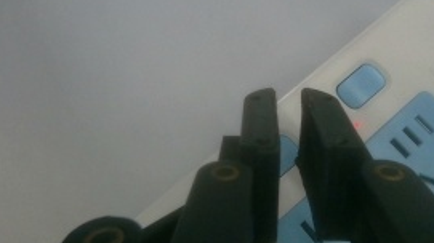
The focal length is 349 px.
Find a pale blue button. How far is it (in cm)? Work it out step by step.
Pixel: (360, 85)
Edge pixels: (350, 73), (370, 96)
Size in pixels = √((370 - 350)² + (96 - 73)²) = 30 px
Actual size ≈ 1.1 cm
Depth = focal length × actual size / size in pixels = 349 × 1.1 / 30 = 12.8 cm
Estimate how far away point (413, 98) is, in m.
0.126
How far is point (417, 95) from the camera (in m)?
0.127
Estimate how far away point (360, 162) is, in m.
0.075
